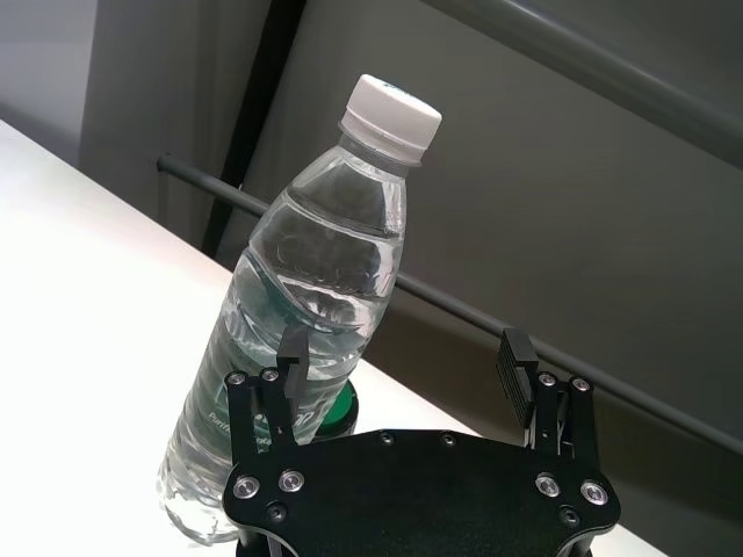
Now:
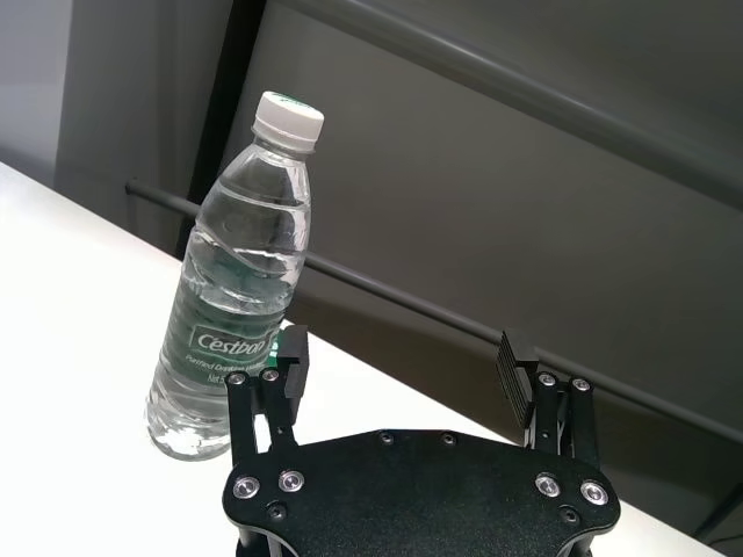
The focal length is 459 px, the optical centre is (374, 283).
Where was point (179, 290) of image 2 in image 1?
[215, 330]
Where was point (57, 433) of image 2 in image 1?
[55, 489]
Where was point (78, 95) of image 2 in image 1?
[108, 60]
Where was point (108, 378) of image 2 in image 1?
[123, 411]
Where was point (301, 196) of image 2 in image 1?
[393, 225]
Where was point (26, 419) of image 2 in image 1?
[18, 469]
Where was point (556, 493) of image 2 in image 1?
on the gripper
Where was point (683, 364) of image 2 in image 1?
out of view
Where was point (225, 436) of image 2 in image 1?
hidden
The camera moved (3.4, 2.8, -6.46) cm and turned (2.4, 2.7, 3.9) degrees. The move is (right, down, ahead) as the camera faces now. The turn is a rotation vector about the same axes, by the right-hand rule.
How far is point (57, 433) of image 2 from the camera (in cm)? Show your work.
In image 1: (55, 489)
Lens distortion: small
Without the rotation = (55, 489) rotated by (-2.4, -2.7, -3.9) degrees = (31, 544)
Shift in y = 544 - 433 = 111 px
Pixels from centre = 544 - 283 = 261 px
Depth = (focal length × move down - pixels from centre × move ahead) / shift = (459 × 2.8 - 261 × (-6.46)) / 111 = (1285.2 - (-1686.06)) / 111 = 2971.26 / 111 = 26.8 cm
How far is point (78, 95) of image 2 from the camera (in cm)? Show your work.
In image 1: (108, 60)
Lens distortion: small
Without the rotation = (108, 60) rotated by (-2.4, -2.7, -3.9) degrees = (69, 96)
Shift in x = 69 - 78 = -9 px, too small to triangulate
Depth ≈ 51.6 cm
